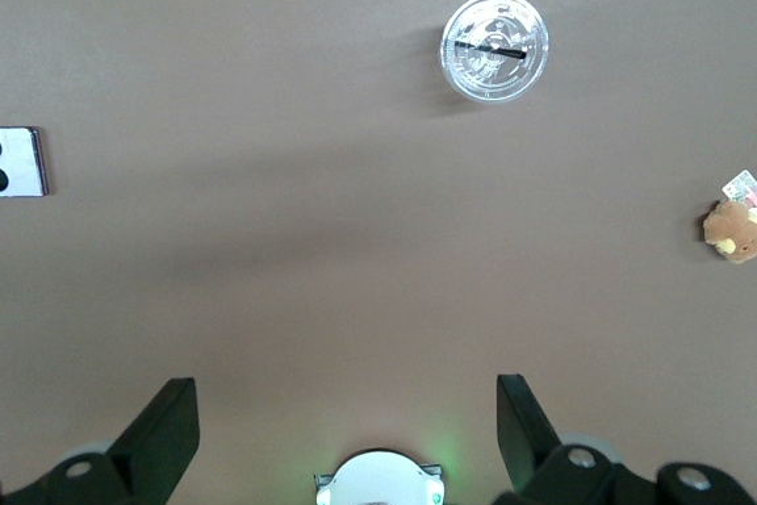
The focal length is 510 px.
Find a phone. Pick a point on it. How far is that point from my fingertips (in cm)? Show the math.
Where the fingertips would meet: pixel (348, 384), depth ≈ 16.4 cm
Phone: pixel (5, 151), depth ≈ 61.3 cm
Forward = object depth − fingertip depth = 61.3 − 16.4 = 44.9 cm
Right of the fingertips ≈ -44.7 cm
Down from the fingertips ≈ -11.8 cm
Total distance = √(forward² + right² + down²) = √(44.9² + (-44.7)² + (-11.8)²) = 64.4 cm
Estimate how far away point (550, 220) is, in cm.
65.1
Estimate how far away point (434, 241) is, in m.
0.66
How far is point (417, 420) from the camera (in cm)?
73.1
